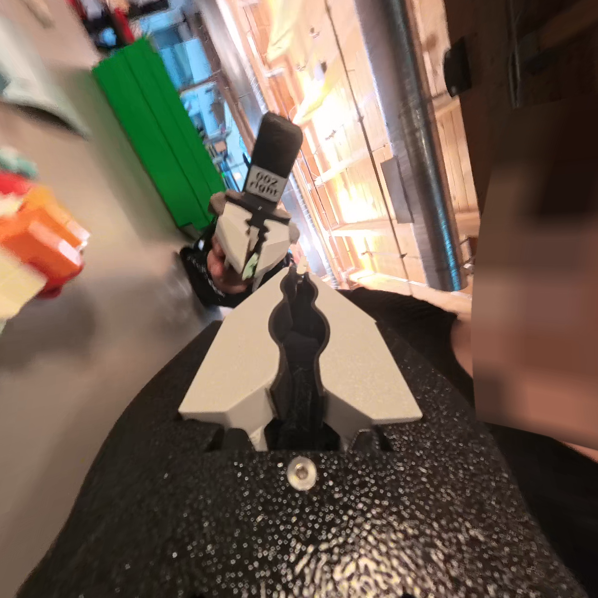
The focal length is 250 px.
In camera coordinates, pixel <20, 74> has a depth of 6.0 inches.
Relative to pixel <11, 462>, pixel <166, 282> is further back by 7.0 inches.
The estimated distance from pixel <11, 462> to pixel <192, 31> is 295.0 inches.
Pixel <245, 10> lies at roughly 187.6 inches from the camera.
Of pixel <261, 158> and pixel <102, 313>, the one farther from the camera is pixel <261, 158>.
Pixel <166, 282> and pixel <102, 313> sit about 4.7 inches from each other.
